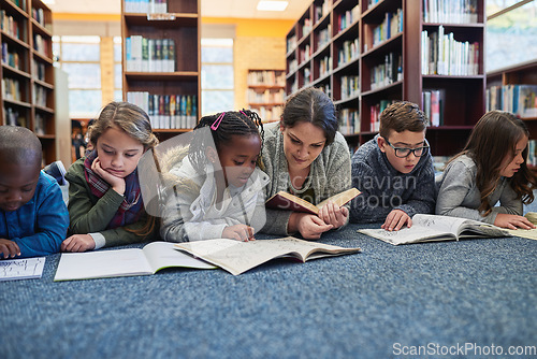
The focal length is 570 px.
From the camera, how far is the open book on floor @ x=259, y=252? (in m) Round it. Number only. 1.30
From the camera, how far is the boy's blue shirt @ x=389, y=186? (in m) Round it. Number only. 1.78
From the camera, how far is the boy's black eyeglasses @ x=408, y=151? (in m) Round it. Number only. 1.68
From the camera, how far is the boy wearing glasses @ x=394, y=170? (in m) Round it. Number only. 1.77
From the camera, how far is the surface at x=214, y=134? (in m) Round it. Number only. 1.46
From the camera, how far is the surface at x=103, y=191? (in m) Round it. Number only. 1.47
